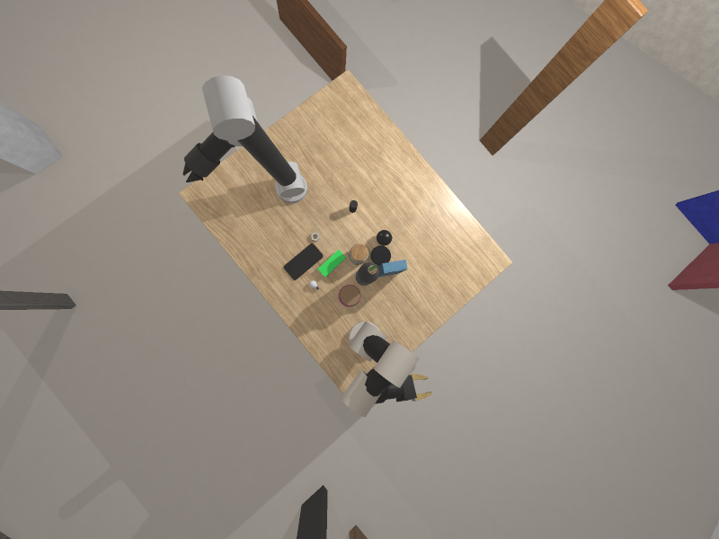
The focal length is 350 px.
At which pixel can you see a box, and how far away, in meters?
(392, 268), 1.304 meters

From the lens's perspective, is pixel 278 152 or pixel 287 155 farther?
pixel 287 155

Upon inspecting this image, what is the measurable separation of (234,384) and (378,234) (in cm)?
148.1

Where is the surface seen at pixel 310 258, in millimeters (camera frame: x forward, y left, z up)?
(1455, 204, 47)

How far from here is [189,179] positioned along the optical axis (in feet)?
3.63

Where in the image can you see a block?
[332, 263]

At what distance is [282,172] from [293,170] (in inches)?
5.67

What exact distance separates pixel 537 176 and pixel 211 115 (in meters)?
2.42

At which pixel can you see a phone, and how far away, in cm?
[303,261], 145.1 cm

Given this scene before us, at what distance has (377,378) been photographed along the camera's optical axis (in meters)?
1.11

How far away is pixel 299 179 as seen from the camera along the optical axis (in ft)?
4.47

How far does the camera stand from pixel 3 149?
6.558 feet

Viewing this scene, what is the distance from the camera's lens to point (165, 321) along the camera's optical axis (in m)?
2.25

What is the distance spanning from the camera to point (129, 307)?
223.7 cm

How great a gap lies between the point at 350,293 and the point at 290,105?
1725 millimetres

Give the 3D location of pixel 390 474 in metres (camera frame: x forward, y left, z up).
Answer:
(2.256, -0.201, -1.329)

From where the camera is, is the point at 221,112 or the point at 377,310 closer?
the point at 221,112

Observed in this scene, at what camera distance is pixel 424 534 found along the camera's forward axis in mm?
2236

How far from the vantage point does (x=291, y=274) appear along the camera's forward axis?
1442mm

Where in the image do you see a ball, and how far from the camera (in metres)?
(384,237), 1.429 metres

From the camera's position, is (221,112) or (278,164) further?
(278,164)
